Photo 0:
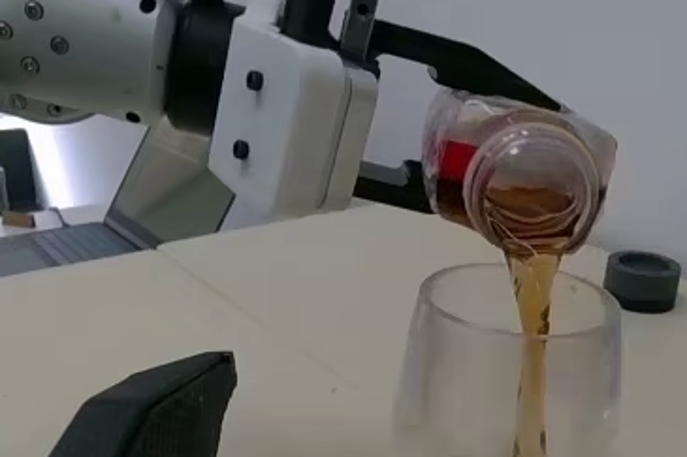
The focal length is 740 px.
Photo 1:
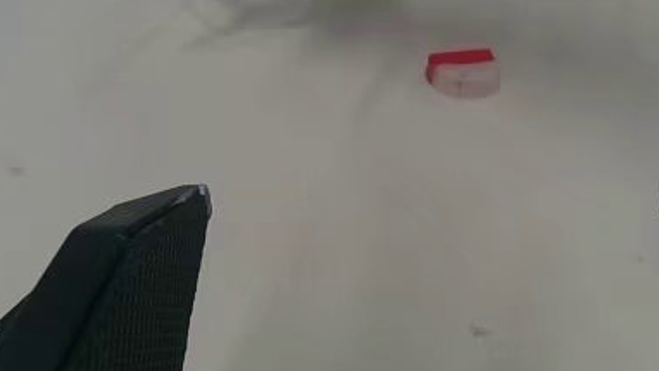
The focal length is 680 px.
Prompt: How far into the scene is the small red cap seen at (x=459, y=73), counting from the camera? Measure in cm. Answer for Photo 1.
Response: 34.5 cm

